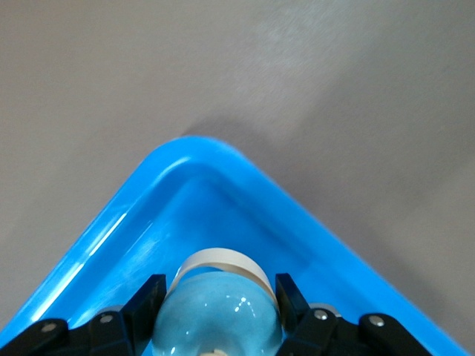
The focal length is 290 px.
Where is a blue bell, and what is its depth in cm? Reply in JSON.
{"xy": [219, 311], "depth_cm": 11.9}
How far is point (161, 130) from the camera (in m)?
0.183
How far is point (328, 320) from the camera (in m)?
0.107
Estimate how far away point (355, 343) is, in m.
0.100
